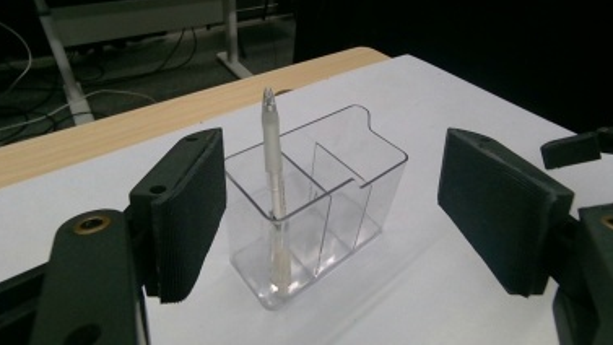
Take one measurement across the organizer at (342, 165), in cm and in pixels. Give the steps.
Actual size: about 14.4 cm
Edges: (231, 248), (385, 139)
Size in pixels = sqrt((385 - 231)^2 + (248 - 139)^2) = 189 px
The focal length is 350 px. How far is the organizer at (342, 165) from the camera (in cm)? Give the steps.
Distance from the camera = focal length * actual size / size in pixels = 350 * 14.4 / 189 = 26.7 cm
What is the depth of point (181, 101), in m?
0.488
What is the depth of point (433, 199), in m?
0.355
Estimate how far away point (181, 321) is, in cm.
24.3
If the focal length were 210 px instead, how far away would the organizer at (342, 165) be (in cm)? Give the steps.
Distance from the camera = focal length * actual size / size in pixels = 210 * 14.4 / 189 = 16.0 cm
